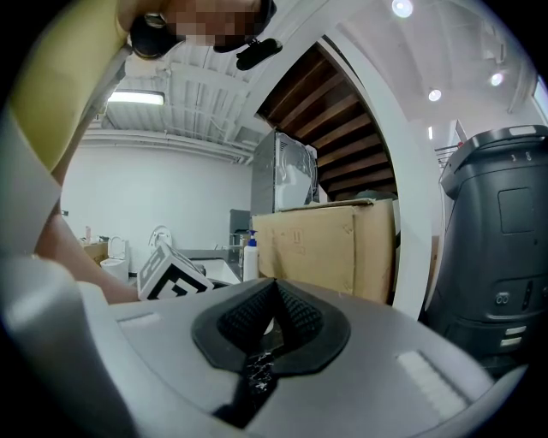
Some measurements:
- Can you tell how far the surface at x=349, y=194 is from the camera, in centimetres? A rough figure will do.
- 217 centimetres
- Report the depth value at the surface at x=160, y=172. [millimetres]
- 1942 millimetres
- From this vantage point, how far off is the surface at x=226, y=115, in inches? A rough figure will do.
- 70 inches
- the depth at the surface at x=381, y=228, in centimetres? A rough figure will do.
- 27 centimetres
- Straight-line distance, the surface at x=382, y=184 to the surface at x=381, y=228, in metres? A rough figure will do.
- 2.05 metres
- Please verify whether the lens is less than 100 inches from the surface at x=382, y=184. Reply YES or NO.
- YES
